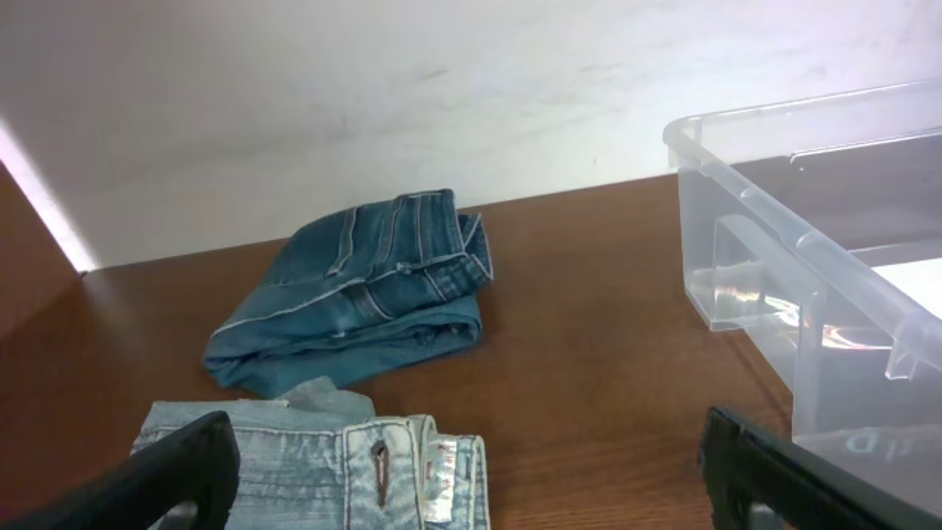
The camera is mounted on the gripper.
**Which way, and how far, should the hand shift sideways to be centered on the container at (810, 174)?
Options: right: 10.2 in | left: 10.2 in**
right: 10.2 in

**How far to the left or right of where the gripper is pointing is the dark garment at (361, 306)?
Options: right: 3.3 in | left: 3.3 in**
left: 3.3 in

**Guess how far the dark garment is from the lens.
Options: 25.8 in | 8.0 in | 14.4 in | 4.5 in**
14.4 in

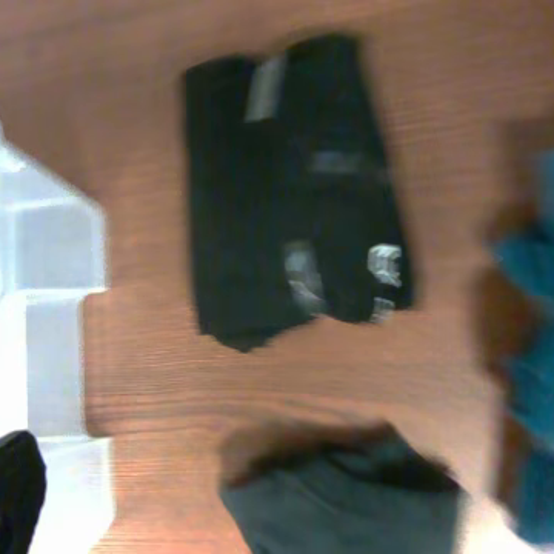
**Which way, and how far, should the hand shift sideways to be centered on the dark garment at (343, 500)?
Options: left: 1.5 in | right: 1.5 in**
right: 1.5 in

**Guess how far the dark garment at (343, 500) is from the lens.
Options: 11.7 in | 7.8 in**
11.7 in

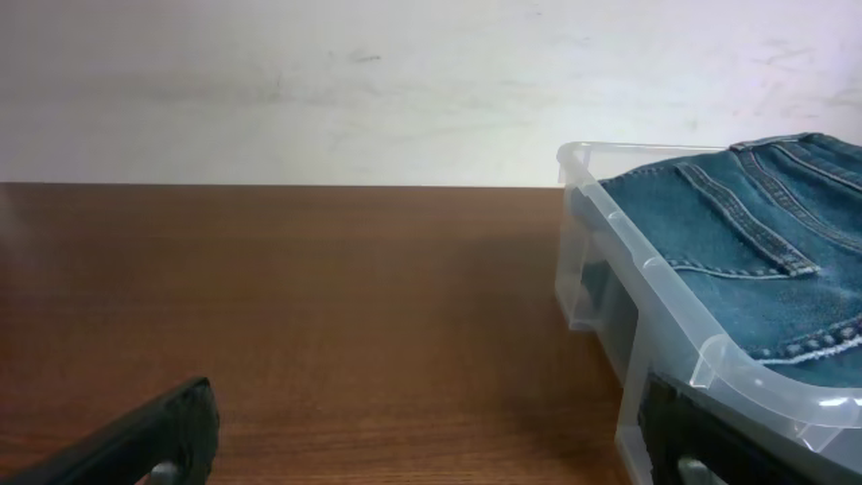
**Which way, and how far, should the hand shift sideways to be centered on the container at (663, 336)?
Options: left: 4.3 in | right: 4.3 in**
right: 4.3 in

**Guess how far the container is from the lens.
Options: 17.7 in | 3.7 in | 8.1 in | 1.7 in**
8.1 in

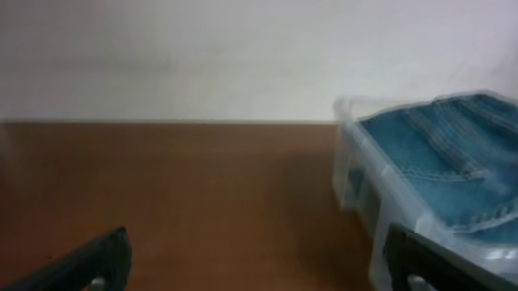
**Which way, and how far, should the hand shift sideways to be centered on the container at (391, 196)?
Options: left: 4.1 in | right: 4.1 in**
right: 4.1 in

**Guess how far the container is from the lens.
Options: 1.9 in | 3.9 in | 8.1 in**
8.1 in

